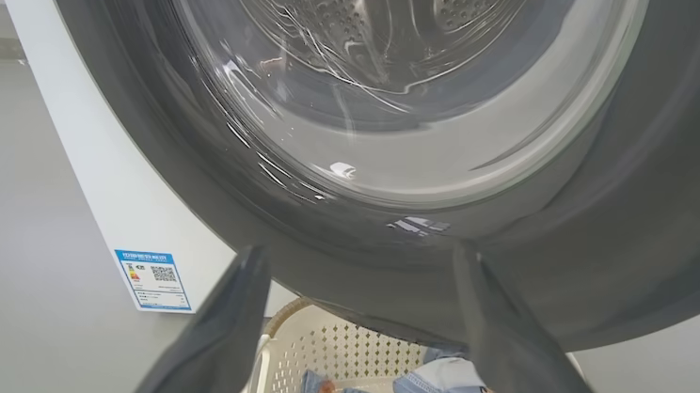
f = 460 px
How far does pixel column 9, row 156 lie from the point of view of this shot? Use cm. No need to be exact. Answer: Approx. 90 centimeters.
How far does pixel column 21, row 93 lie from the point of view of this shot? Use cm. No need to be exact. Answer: Approx. 109 centimeters.
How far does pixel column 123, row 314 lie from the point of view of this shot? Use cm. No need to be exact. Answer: Approx. 63 centimeters.
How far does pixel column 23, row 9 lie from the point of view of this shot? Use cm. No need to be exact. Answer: Approx. 35 centimeters.
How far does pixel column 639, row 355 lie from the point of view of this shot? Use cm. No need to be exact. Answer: Approx. 58 centimeters.
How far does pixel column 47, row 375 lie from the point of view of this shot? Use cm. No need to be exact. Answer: Approx. 57 centimeters.
